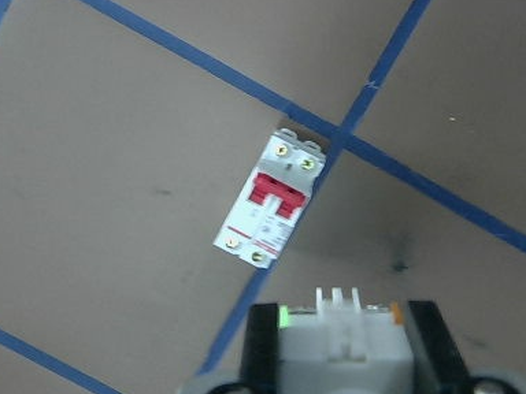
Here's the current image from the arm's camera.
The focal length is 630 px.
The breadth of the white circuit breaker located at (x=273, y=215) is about 36 millimetres.
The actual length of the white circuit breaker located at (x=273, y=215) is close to 81 millimetres.
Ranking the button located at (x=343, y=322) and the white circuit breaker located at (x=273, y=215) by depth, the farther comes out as the white circuit breaker.
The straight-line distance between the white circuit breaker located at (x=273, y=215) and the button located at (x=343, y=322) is 214 millimetres.
